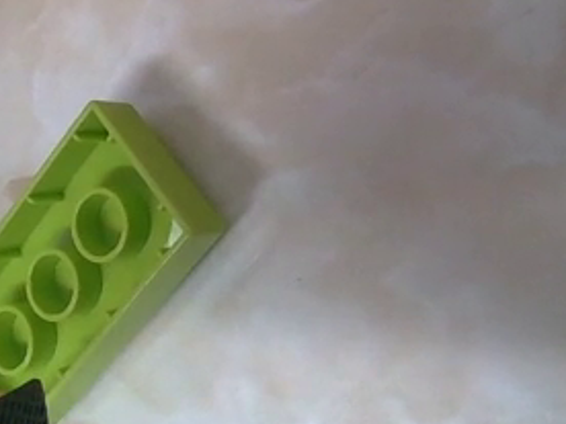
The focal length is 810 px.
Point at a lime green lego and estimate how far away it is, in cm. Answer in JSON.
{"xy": [111, 226], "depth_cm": 14.7}
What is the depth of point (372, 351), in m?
0.132
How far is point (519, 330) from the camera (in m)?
0.121
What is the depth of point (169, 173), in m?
0.140
